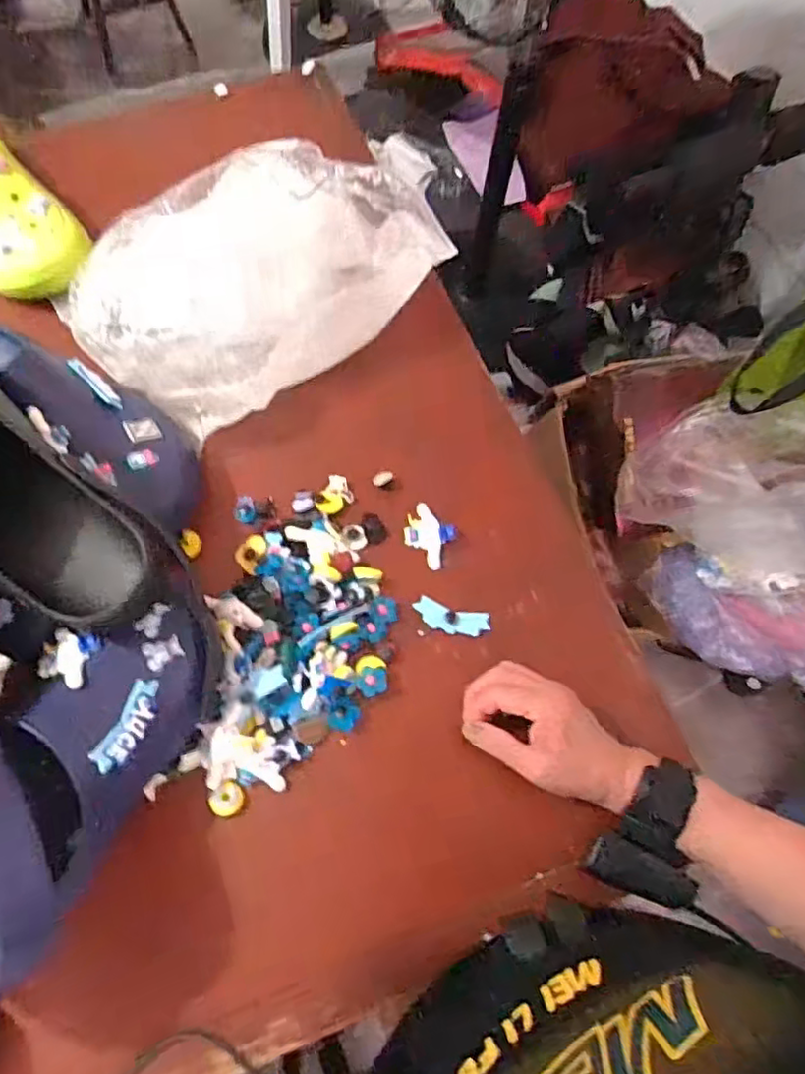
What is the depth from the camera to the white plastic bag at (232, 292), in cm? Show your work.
Edges: (97, 365), (408, 182)
Real span across the view ≈ 33.4 cm
Apparent span = √((408 − 97)² + (365 − 182)²) = 361 px
Focal length ≈ 640 px
Depth = focal length × real span ÷ apparent span = 640 × 33.4 ÷ 361 = 59.2 cm
